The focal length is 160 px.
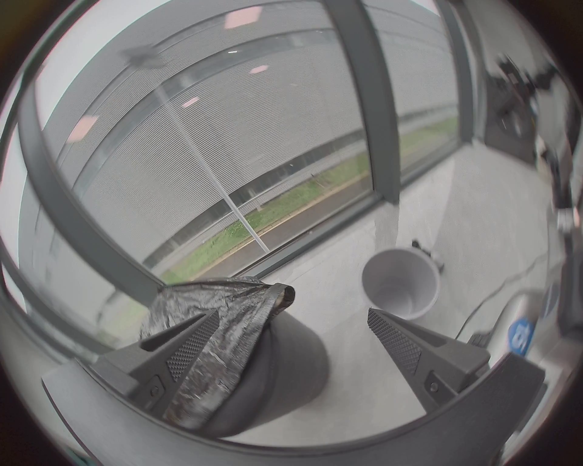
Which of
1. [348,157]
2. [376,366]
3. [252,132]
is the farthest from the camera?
[348,157]

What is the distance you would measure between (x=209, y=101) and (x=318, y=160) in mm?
514

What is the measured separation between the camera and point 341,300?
0.62 m

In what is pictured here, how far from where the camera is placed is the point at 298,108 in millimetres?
529

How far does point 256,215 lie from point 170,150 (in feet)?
1.47

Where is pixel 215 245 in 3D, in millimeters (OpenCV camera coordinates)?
(-366, 52, 710)

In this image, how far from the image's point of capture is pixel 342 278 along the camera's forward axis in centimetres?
69.3

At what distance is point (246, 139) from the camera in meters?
0.53

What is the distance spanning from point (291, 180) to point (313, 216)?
0.804 feet

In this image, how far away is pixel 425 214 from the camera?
0.74m

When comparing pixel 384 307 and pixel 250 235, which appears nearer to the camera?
pixel 384 307

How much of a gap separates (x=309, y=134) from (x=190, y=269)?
86.6 cm

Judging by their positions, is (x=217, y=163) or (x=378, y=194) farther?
(x=378, y=194)

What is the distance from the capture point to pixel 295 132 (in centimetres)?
58.3

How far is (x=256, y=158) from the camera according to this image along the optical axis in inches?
23.03

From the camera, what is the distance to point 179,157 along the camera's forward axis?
47.2 centimetres

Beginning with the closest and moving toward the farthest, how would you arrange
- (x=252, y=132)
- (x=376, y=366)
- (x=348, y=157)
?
(x=376, y=366), (x=252, y=132), (x=348, y=157)

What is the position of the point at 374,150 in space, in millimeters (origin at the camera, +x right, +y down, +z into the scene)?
(435, -442, 707)

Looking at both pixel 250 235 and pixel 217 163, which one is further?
pixel 250 235

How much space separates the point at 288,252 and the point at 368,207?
1.805 feet

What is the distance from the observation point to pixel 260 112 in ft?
1.62

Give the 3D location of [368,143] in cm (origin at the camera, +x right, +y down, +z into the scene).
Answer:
(40.7, -48.2, 70.6)

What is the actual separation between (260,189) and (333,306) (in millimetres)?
589
